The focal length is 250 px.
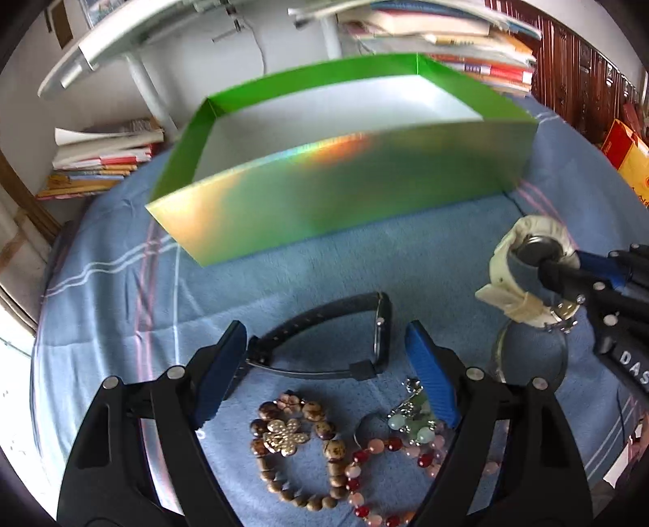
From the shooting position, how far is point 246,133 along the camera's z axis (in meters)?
0.273

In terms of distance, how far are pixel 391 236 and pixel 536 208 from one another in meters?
0.138

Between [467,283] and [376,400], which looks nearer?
[376,400]

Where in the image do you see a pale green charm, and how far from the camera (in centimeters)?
[409, 417], 9.5 centimeters

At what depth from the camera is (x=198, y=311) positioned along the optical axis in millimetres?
161

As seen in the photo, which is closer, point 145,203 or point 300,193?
point 300,193

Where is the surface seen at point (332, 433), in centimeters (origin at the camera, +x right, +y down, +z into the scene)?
(0.4, 8.7, 10.1)

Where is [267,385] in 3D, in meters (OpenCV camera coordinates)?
(-0.032, 0.073, 0.127)

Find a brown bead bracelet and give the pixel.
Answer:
(300, 442)

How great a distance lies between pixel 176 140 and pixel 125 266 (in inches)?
11.35

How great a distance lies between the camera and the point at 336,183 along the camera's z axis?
0.137 m

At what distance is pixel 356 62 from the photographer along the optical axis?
22.7 centimetres

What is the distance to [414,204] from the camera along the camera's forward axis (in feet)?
0.539

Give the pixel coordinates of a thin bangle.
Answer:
(527, 356)

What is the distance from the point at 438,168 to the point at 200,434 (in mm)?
224

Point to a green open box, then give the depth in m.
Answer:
(344, 191), 0.143 m

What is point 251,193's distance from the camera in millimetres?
131

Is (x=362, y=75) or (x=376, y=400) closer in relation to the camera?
(x=376, y=400)

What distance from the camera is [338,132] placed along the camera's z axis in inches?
9.52

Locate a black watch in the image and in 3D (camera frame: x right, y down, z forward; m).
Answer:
(325, 335), at (0.001, 0.045, 0.138)

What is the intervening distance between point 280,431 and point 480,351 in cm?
11.6

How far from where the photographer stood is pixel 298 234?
16.9 cm
